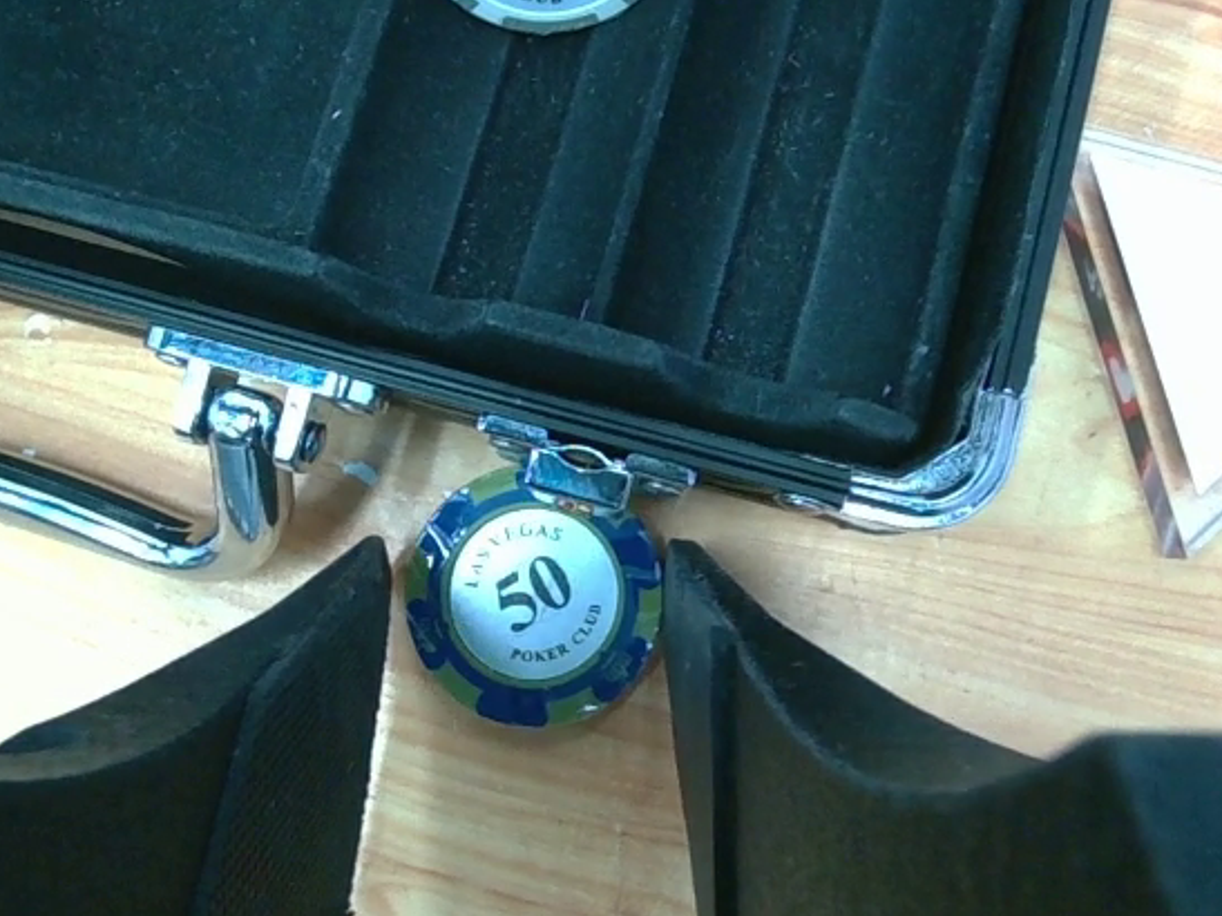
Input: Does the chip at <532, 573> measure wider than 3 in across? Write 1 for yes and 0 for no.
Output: 0
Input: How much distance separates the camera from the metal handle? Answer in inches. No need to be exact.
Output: 6 in
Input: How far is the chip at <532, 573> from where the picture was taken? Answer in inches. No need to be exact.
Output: 6 in
